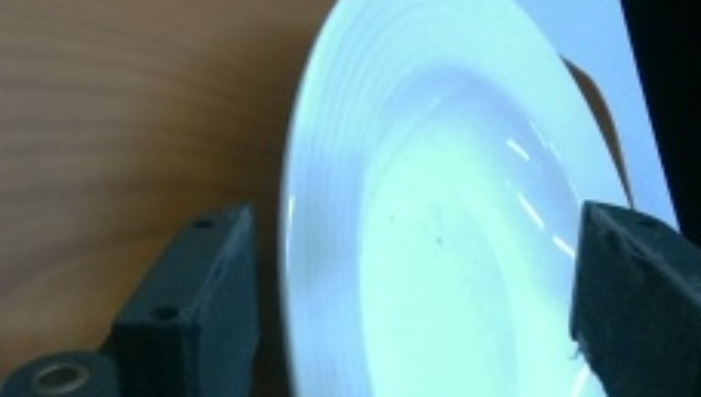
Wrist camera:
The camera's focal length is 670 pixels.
1. Judge whether the spot at x=644, y=324 lies more than 18 cm away from the camera. (Y/N)
N
2. Can you tell how far the spot at x=653, y=315 is from the camera? Report lengths in centimeters. Digits only.
8.0
3. State how much farther from the camera the spot at x=155, y=180 is than the spot at x=173, y=376. Report lengths in centimeters. Digits only.
6.8
4. Give me the range from the camera to the spot at x=395, y=124. Report lengths in centimeters. Digits only.
18.4
5. checking depth order, the spot at x=656, y=312 or the spot at x=229, y=183 nearer the camera?
spot at x=656, y=312
6. how far away is the spot at x=173, y=376 from the spot at x=155, y=180
Report lengths in centimeters. Digits only.
7.5
